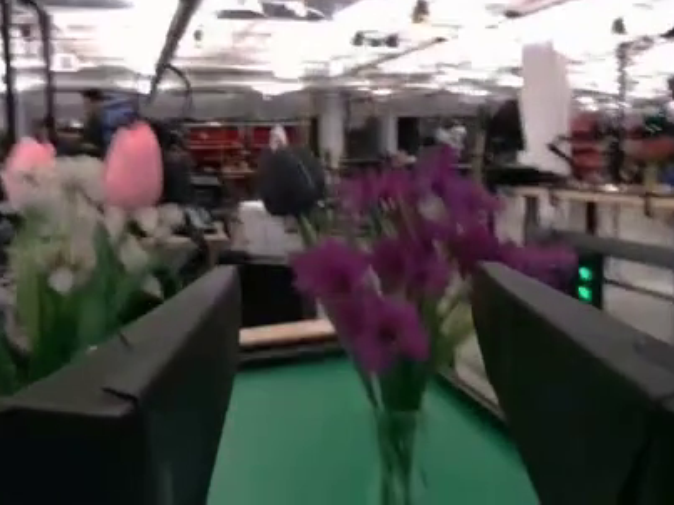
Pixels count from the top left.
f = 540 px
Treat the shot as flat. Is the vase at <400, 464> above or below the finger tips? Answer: below
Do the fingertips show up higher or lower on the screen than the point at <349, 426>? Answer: higher
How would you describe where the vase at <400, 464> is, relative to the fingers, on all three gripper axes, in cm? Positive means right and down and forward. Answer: +5.9, +24.2, +19.0
